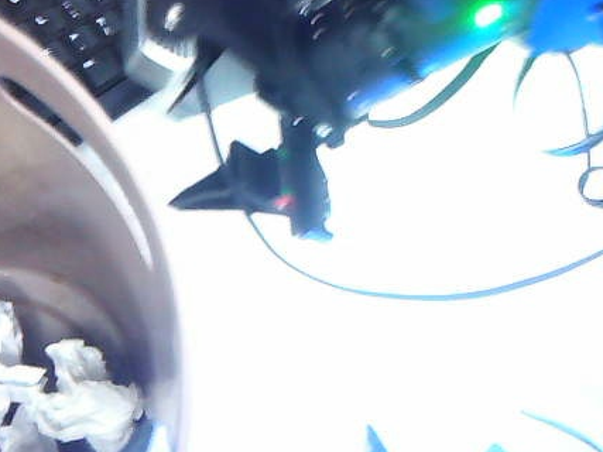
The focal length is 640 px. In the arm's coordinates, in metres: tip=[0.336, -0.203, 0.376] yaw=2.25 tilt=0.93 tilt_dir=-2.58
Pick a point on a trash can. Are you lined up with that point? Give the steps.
Trash can: pixel (44, 256)
Going straight down, the gripper lands at: (217, 446)
Offset right in the image ≈ -0.096 m
Offset up in the image ≈ 0.085 m
Image right, in the arm's axes = (cos(yaw), sin(yaw)) = (cos(2.25), sin(2.25)) = (-0.628, 0.778)
Image up, in the arm's axes = (-sin(yaw), cos(yaw)) = (-0.778, -0.628)
Move = offset right × image right + offset up × image up = -0.096 × (-0.628, 0.778) + 0.085 × (-0.778, -0.628) = (-0.006, -0.128) m
Target = tip + move = (0.336, -0.203) + (-0.006, -0.128) = (0.330, -0.331) m
Length of the move = √((-0.006)² + (-0.128)²) = 0.128 m
Lined up (within 0.02 m)? 0.128 ≥ 0.02, so no
